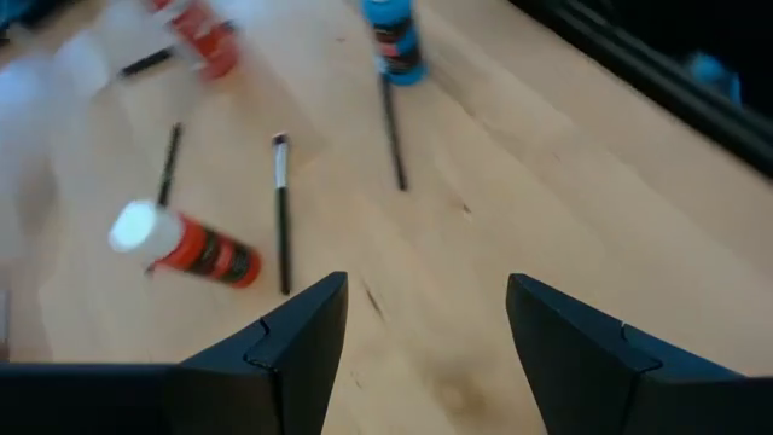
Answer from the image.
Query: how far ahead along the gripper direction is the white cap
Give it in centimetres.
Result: 9.1 cm.
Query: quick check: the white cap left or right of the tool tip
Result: Left.
